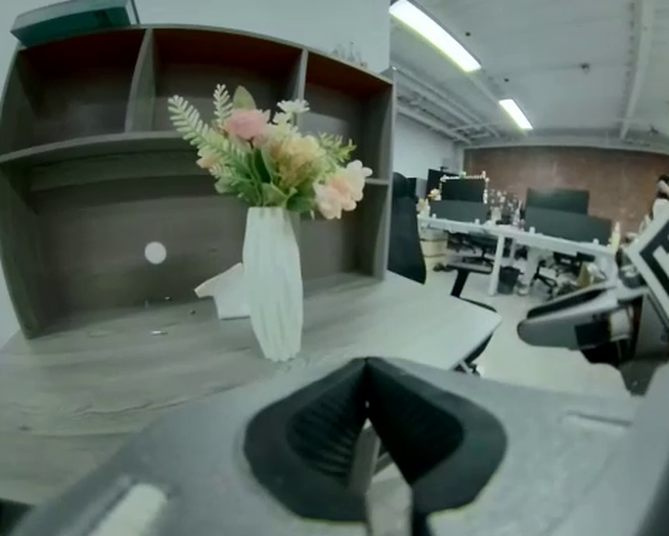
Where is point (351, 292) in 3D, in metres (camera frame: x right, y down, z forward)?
(0.041, 0.059, 0.523)

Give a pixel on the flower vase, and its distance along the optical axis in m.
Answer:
(272, 299), 0.257 m

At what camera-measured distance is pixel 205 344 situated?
319 mm

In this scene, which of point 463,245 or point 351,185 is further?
point 463,245

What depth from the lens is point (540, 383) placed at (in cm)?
85.5

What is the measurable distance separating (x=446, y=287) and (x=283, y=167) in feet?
8.137

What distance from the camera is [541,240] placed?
55.43 inches

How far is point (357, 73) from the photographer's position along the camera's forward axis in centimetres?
39.9

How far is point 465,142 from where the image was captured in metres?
3.991

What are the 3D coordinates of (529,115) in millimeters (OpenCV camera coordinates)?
(3434, -2712, 2373)

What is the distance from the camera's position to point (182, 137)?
289 millimetres

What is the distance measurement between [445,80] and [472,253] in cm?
303.1

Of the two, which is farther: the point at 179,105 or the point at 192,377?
the point at 192,377

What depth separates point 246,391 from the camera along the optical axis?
9.45 inches

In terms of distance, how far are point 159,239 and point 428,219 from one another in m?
2.676

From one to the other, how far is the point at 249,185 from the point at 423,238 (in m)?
2.876

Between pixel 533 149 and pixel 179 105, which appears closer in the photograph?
pixel 179 105

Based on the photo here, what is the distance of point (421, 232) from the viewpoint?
2.788 metres
